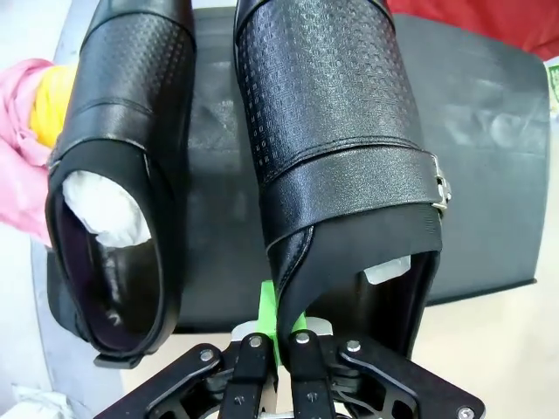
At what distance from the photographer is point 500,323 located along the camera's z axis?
0.332 metres

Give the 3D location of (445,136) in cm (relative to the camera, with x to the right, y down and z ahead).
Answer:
(13.6, -6.5, 23.4)

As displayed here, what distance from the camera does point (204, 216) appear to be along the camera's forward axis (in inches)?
9.11

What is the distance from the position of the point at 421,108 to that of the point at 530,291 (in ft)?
1.075

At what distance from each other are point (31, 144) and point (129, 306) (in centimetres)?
48.4

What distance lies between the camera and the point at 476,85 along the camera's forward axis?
0.743ft

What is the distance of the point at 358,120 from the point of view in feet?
0.348

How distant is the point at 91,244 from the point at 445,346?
14.91 inches

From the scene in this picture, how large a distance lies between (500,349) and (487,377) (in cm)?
4.3

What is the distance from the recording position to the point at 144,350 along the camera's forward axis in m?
0.150

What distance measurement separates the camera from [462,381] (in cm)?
32.4

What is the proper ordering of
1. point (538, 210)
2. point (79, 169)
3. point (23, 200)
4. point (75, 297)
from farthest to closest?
point (23, 200) > point (538, 210) > point (75, 297) > point (79, 169)

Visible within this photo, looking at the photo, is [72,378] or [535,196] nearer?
[535,196]

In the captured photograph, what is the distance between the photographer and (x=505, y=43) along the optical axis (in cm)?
21.9

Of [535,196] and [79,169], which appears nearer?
[79,169]

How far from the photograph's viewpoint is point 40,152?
1.506ft

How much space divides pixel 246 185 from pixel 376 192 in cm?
14.2

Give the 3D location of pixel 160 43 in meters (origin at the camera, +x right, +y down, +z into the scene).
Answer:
(-0.071, -0.101, 0.158)

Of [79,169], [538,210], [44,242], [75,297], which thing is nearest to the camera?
[79,169]

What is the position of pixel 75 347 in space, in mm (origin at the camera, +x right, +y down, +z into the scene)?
(-933, 604, 1135)

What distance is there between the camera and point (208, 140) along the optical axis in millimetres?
220

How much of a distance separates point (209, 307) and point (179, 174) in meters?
0.117

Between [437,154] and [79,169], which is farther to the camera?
[437,154]
